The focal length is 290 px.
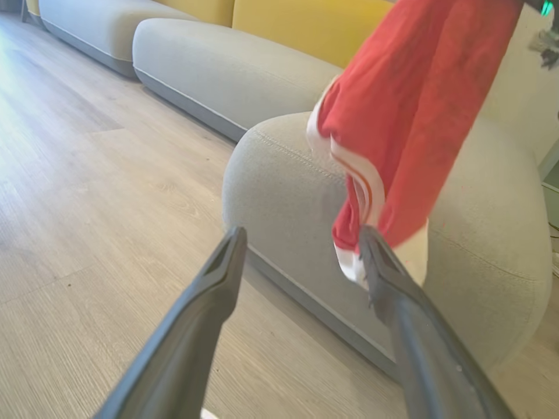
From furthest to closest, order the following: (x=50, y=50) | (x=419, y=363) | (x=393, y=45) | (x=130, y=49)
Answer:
(x=50, y=50) → (x=130, y=49) → (x=393, y=45) → (x=419, y=363)

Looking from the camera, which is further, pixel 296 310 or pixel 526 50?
pixel 526 50

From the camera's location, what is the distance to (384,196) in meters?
0.290

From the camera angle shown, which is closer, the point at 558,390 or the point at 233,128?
the point at 558,390

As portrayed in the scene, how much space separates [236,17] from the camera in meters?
1.686

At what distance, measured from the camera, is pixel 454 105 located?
0.238 metres

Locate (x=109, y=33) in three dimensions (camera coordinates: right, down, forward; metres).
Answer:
(-0.884, -0.917, 1.507)

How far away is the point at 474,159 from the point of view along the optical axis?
0.528 m

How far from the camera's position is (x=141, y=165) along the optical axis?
0.980 m

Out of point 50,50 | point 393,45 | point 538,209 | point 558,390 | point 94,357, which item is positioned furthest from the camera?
point 50,50

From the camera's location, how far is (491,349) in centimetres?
36.0

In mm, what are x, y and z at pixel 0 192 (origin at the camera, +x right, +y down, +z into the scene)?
(-700, -44, 759)

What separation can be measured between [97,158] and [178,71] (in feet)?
1.802

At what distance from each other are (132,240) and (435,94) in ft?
2.323

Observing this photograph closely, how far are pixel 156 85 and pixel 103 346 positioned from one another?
1257 mm

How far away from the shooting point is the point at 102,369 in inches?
19.16

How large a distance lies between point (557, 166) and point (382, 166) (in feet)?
5.237

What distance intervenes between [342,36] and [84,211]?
4.084ft

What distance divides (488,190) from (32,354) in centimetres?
78.3

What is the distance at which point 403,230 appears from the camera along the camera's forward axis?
0.279 metres

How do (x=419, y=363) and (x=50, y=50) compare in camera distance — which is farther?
(x=50, y=50)

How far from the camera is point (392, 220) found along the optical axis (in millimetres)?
281

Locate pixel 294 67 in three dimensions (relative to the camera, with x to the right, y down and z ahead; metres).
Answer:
(0.053, -0.526, 1.031)
